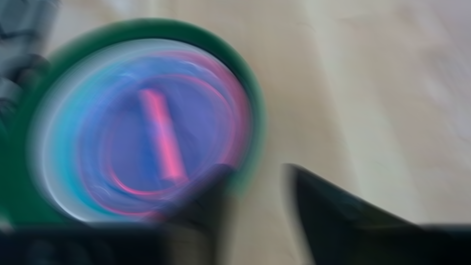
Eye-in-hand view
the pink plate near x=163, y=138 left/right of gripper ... left
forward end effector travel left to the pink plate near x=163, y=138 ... 11.3 centimeters
